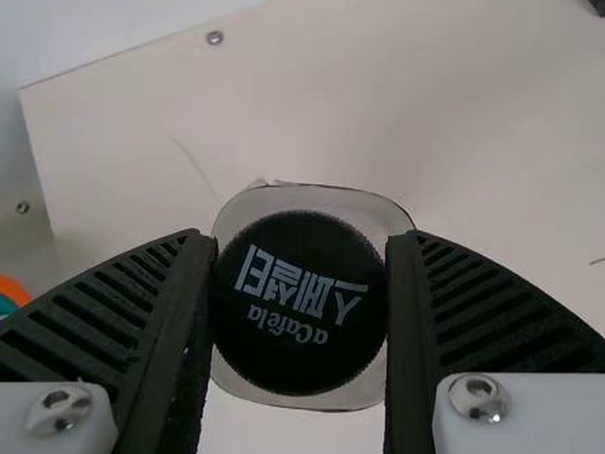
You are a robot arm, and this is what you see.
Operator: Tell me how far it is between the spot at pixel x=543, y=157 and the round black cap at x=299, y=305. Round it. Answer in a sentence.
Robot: The distance separating the spot at pixel x=543, y=157 and the round black cap at x=299, y=305 is roughly 35 cm.
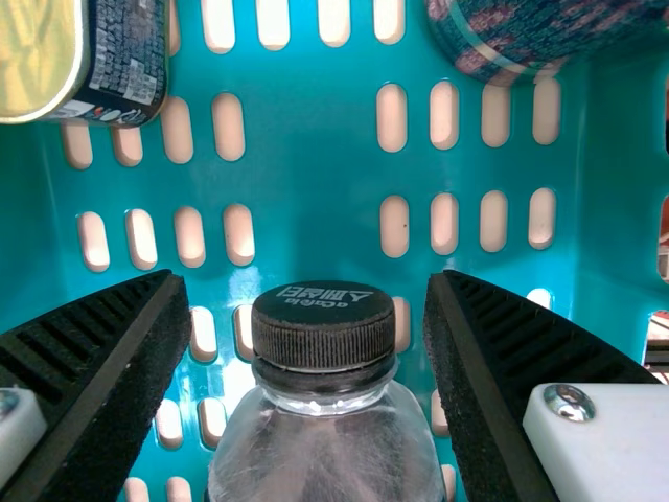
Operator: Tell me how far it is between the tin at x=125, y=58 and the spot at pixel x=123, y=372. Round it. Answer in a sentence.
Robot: The distance separating the tin at x=125, y=58 and the spot at pixel x=123, y=372 is roughly 8 cm.
